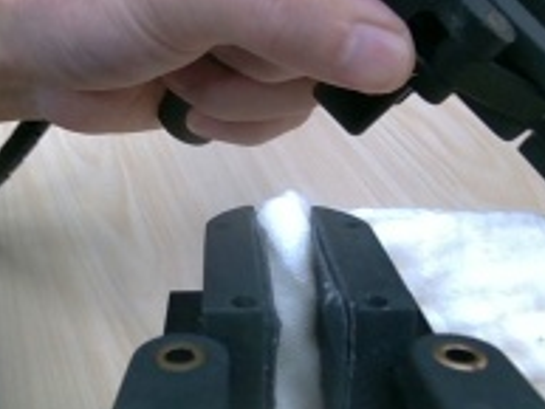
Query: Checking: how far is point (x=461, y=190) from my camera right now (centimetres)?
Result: 30.6 centimetres.
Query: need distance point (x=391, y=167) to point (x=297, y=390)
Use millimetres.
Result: 244 millimetres.
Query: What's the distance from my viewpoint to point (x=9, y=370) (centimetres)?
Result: 24.7 centimetres.
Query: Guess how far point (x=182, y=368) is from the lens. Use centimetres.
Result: 6.8 centimetres.
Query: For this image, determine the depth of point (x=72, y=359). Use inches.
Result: 9.8 inches.
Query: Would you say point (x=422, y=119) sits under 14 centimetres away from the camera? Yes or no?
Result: No.
